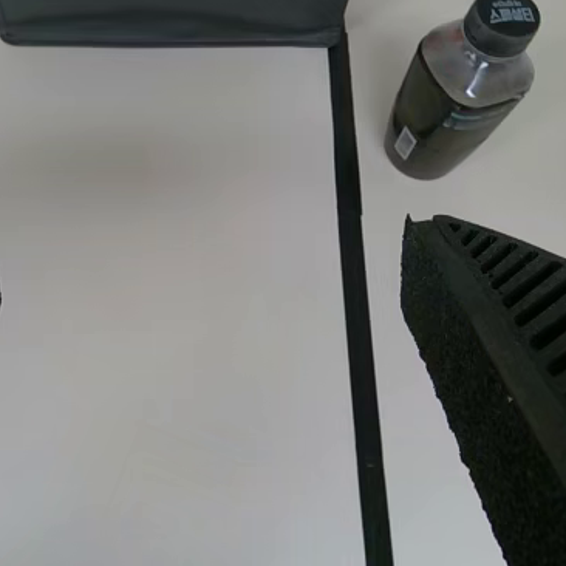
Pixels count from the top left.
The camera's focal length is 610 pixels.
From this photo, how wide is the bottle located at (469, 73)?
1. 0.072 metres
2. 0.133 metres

1

